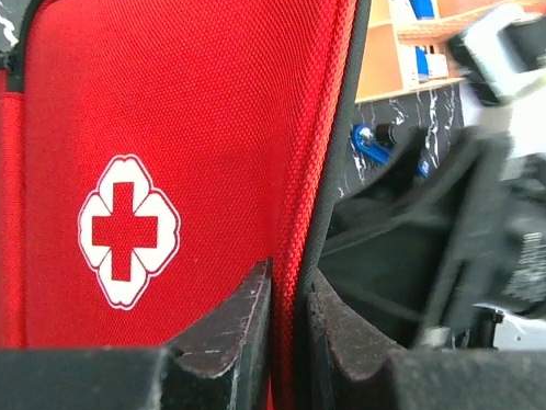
Prompt: Depth to the spot at pixel column 109, row 155, please.
Response: 8.0 inches

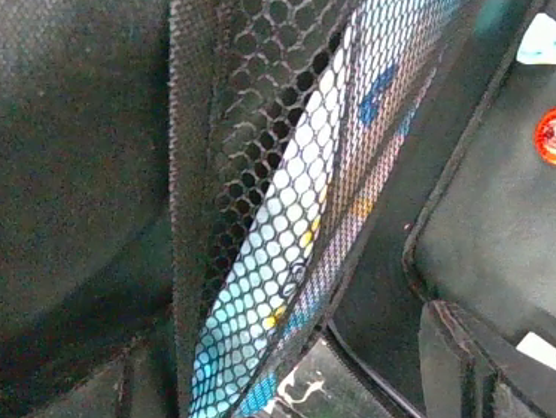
Prompt: Depth to the spot at pixel column 79, row 396, please.
Response: 3.3 inches

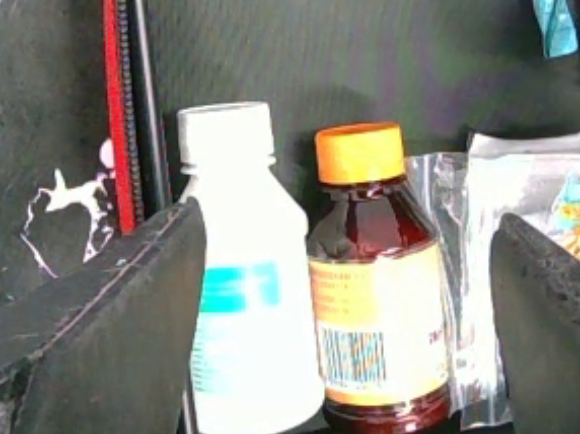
Prompt: Depth to the spot at pixel column 209, row 226, please.
Response: 9.5 inches

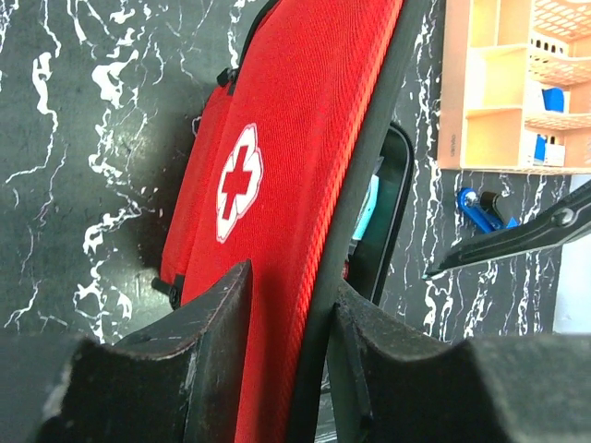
Prompt: Depth to the spot at pixel column 259, row 417, please.
Response: 4.7 inches

